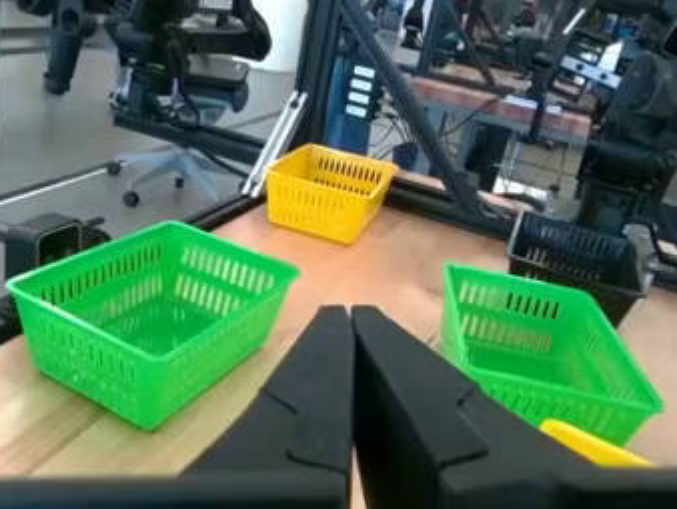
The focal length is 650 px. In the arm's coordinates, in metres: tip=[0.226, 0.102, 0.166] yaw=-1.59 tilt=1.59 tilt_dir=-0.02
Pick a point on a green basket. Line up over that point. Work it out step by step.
Green basket: pixel (147, 313)
Where the gripper would land: below the image
Offset right in the image: about -0.088 m
Offset up in the image: about 0.328 m
Image right, in the arm's axes = (cos(yaw), sin(yaw)) = (cos(-1.59), sin(-1.59)) = (-0.019, -1.000)
Image up, in the arm's axes = (-sin(yaw), cos(yaw)) = (1.000, -0.019)
Move = offset right * image right + offset up * image up = -0.088 * (-0.019, -1.000) + 0.328 * (1.000, -0.019) = (0.330, 0.082) m
New position = tip + move = (0.226, 0.102) + (0.330, 0.082) = (0.556, 0.184) m
Distance to move = sqrt(0.330^2 + 0.082^2) = 0.340 m
Lined up before the move (within 0.02 m)? 0.340 >= 0.02, so no
